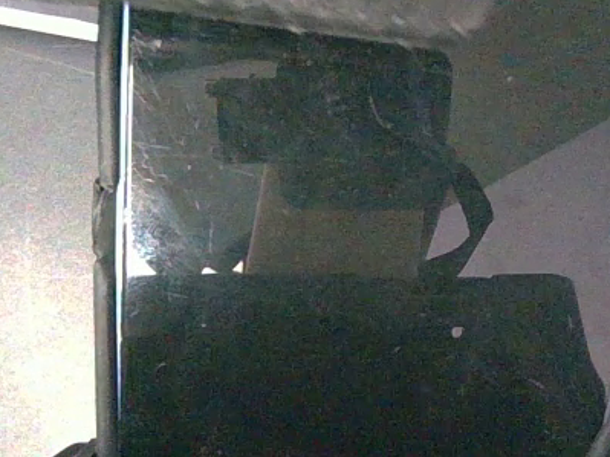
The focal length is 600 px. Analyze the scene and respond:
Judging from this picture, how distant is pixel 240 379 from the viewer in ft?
0.267

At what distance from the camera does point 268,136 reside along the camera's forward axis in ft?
0.258

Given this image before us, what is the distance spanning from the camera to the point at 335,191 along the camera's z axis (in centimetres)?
7.9

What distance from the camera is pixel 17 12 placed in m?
0.265

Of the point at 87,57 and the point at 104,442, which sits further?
the point at 87,57

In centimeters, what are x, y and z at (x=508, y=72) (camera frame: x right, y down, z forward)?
(2.6, -2.0, 7.8)

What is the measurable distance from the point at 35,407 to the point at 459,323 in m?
0.198

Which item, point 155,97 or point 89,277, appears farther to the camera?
point 89,277

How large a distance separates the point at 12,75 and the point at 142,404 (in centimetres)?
23.0

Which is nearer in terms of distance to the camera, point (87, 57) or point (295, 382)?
point (295, 382)

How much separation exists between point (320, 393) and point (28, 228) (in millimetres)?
201

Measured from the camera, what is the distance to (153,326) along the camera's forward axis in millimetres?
81

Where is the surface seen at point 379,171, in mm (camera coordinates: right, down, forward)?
(10, -7, 79)

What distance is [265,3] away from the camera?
0.061 meters

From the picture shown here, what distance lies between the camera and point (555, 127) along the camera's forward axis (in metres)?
0.079

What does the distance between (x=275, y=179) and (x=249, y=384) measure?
2.8 centimetres

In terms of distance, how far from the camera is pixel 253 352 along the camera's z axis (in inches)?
3.19

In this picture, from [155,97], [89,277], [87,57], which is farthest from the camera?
[87,57]

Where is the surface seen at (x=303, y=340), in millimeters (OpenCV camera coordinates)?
(0, 15, 81)

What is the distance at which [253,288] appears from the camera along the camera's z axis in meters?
0.080

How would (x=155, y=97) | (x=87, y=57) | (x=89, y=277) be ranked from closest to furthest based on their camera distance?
(x=155, y=97) → (x=89, y=277) → (x=87, y=57)
